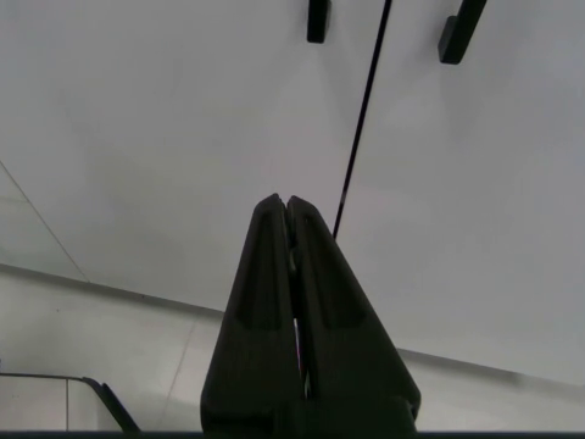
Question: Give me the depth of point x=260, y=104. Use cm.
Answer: 29.5

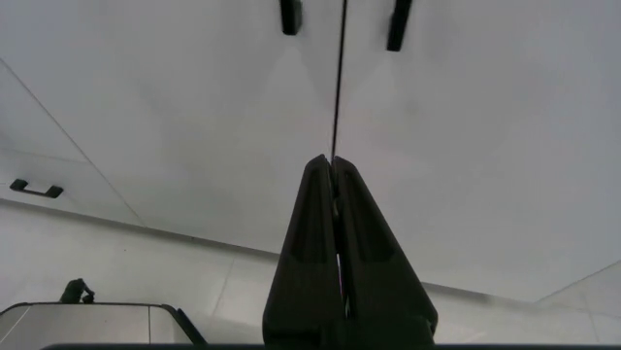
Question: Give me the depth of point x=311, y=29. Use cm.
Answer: 24.3

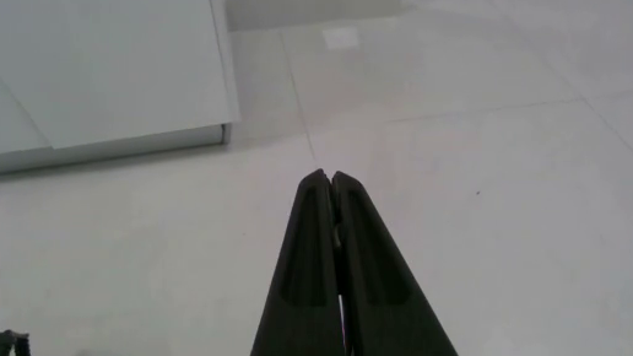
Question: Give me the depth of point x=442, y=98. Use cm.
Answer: 106.2

